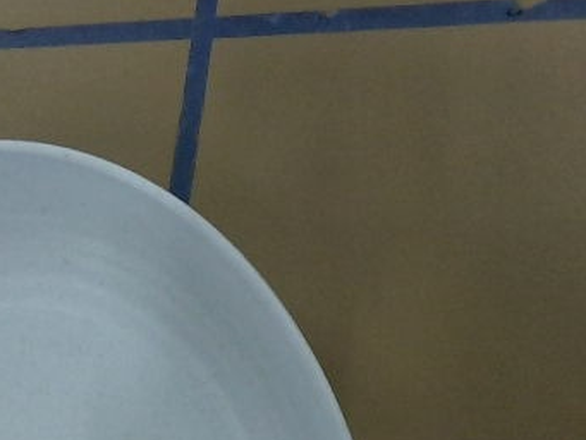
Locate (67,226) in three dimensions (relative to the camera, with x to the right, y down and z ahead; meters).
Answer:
(-0.062, 0.002, 0.222)

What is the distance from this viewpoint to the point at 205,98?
0.325m

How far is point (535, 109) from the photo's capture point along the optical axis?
0.280m

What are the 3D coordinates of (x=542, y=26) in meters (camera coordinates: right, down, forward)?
(0.091, -0.070, 0.286)

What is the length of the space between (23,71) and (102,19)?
0.142ft

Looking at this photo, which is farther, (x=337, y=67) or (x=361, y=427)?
(x=337, y=67)

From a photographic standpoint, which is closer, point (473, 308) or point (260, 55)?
point (473, 308)

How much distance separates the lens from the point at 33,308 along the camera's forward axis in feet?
0.720

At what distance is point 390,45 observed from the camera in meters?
0.304

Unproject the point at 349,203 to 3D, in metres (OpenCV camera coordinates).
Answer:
(0.021, -0.006, 0.294)

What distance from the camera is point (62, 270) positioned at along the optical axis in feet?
0.735

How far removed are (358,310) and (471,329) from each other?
4.0cm

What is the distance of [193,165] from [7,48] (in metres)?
0.116

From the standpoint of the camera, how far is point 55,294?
0.728 ft

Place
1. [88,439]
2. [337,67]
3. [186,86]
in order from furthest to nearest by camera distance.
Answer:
[186,86]
[337,67]
[88,439]

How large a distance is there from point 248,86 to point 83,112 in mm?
76

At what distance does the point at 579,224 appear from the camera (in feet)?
0.872

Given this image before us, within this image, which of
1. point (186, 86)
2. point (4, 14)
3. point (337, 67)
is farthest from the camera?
point (4, 14)

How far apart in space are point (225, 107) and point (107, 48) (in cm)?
6.7

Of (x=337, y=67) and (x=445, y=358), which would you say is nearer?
(x=445, y=358)

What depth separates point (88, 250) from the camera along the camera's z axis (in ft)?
0.736

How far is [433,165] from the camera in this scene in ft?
0.941

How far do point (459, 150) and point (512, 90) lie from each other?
2.9 cm
